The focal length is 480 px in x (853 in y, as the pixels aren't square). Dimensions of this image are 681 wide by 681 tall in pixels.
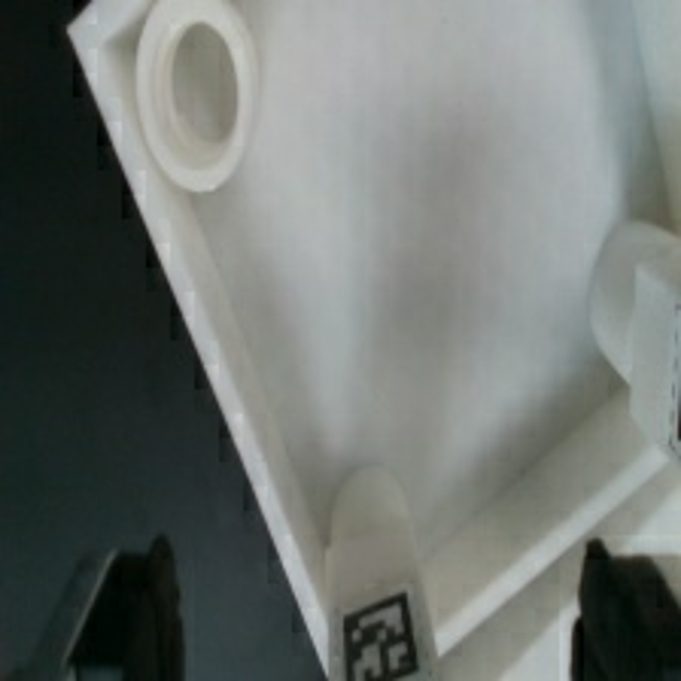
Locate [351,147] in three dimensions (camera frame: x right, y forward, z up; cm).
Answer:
(0.2, 17.1, 3.8)

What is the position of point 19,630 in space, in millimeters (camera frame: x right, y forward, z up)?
(-140, 207, -72)

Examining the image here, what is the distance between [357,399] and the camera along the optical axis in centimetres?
19.0

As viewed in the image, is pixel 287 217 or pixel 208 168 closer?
pixel 208 168

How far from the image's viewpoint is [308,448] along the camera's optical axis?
193 mm

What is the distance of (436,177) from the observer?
0.574ft

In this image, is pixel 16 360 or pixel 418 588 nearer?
pixel 418 588

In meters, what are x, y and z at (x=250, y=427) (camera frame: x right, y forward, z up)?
(-0.032, 0.162, -0.018)

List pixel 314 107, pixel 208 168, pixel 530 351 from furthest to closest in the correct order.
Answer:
pixel 530 351 → pixel 314 107 → pixel 208 168

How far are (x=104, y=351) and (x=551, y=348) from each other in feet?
0.568

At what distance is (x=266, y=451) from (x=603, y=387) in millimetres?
133

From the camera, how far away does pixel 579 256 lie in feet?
0.600

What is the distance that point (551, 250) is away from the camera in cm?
18.2

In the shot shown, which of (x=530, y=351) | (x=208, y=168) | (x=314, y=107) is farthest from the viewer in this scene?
(x=530, y=351)

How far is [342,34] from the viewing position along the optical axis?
16.4 centimetres

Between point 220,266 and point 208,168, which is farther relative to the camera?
point 220,266

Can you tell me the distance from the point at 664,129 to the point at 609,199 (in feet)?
0.072

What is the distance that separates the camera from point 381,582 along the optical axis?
0.506 feet

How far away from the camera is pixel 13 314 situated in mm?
181

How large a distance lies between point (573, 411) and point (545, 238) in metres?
0.042

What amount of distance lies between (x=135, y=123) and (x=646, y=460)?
190 millimetres

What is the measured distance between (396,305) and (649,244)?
8.9 centimetres

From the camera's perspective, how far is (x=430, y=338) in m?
0.186
